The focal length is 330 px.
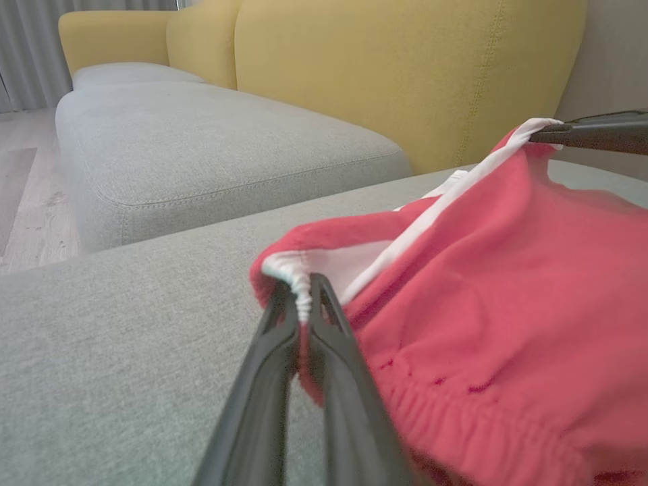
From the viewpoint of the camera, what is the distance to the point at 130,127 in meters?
0.577

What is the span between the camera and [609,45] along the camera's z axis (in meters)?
0.658

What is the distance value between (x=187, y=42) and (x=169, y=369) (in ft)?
6.882

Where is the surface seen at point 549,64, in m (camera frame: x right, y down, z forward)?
(0.411, -0.327, 0.627)

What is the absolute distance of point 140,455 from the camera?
3.90 inches

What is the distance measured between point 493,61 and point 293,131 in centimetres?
35.0

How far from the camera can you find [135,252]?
0.219 m

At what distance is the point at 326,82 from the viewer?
2.903ft

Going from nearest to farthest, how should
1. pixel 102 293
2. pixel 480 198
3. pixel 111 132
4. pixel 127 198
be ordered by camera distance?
1. pixel 102 293
2. pixel 480 198
3. pixel 127 198
4. pixel 111 132

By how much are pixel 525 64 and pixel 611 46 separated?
0.757 feet

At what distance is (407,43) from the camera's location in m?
0.660

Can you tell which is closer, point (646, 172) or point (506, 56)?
point (506, 56)

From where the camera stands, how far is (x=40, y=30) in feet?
7.734

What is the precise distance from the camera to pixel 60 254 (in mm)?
838

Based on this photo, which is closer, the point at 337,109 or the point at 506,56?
the point at 506,56

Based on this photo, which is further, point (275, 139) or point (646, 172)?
point (646, 172)

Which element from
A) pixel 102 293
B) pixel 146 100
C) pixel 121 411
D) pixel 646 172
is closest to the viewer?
pixel 121 411

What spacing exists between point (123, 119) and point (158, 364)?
2.152 ft

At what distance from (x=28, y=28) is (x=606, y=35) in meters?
3.473

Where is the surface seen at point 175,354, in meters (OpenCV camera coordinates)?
(-0.064, 0.048, 0.136)

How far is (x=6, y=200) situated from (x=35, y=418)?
1.454 meters

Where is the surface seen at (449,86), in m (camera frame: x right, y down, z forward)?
(0.223, -0.281, 0.613)

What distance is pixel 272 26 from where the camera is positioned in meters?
1.058
